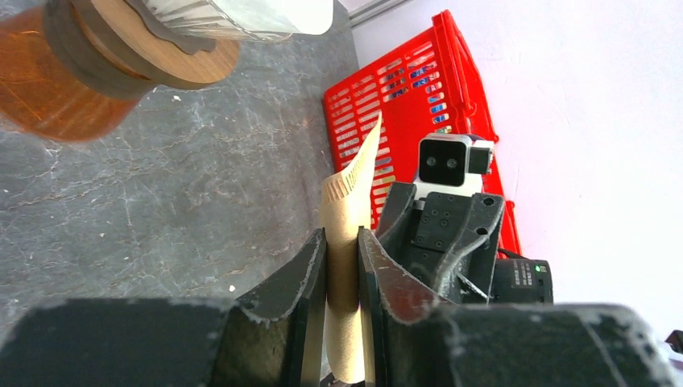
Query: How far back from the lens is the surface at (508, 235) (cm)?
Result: approx. 70.6 centimetres
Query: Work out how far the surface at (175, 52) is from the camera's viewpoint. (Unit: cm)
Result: approx. 18.8 centimetres
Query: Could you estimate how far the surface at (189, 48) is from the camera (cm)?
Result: approx. 19.5 centimetres
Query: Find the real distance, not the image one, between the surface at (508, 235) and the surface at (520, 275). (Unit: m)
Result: approx. 0.441 metres
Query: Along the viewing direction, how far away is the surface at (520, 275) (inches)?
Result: approx. 11.9 inches
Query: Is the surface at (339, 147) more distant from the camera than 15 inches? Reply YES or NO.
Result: YES
